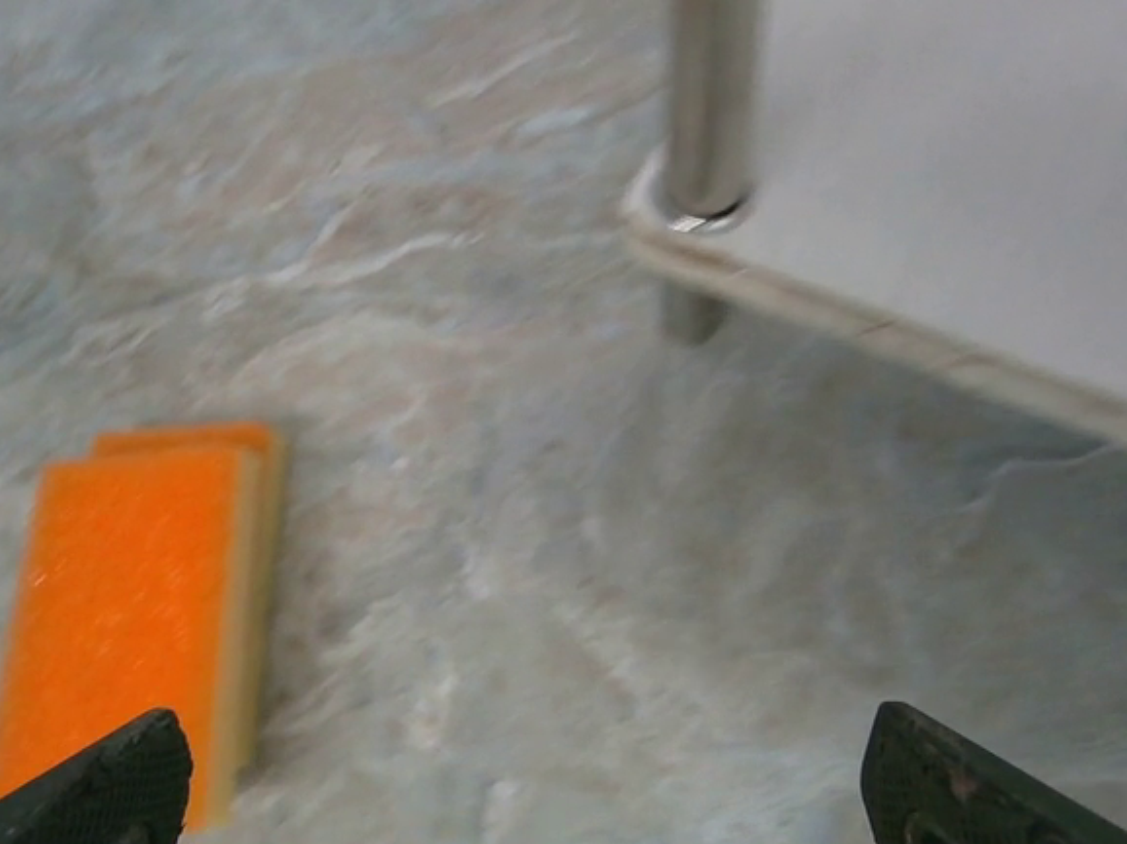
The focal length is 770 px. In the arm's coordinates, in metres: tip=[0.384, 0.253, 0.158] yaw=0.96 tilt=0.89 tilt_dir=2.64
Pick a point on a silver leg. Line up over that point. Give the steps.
Silver leg: pixel (712, 30)
Spot straight below the gripper: (593, 786)
Gap right in the picture ≈ 0.041 m
Gap up in the picture ≈ 0.149 m
Picture right, in the arm's axes = (cos(yaw), sin(yaw)) = (cos(0.96), sin(0.96)) = (0.574, 0.819)
Picture up, in the arm's axes = (-sin(yaw), cos(yaw)) = (-0.819, 0.574)
Move = gap right · picture right + gap up · picture up = 0.041 · (0.574, 0.819) + 0.149 · (-0.819, 0.574) = (-0.098, 0.119) m
Goal = tip + move = (0.384, 0.253) + (-0.098, 0.119) = (0.286, 0.372) m
Length of the move = √((-0.098)² + 0.119²) = 0.154 m
Lined up before the move (within 0.02 m)? 0.154 ≥ 0.02, so no
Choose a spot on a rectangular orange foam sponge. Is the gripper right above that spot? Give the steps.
Rectangular orange foam sponge: pixel (127, 628)
Spot straight below the gripper: (593, 786)
Gap right in the picture ≈ -0.131 m
Gap up in the picture ≈ 0.043 m
Picture right, in the arm's axes = (cos(yaw), sin(yaw)) = (cos(0.96), sin(0.96)) = (0.574, 0.819)
Picture up, in the arm's axes = (-sin(yaw), cos(yaw)) = (-0.819, 0.574)
Move = gap right · picture right + gap up · picture up = -0.131 · (0.574, 0.819) + 0.043 · (-0.819, 0.574) = (-0.110, -0.083) m
Goal = tip + move = (0.384, 0.253) + (-0.110, -0.083) = (0.274, 0.170) m
Length of the move = √((-0.110)² + (-0.083)²) = 0.138 m
Lined up (within 0.02 m)? 0.138 ≥ 0.02, so no
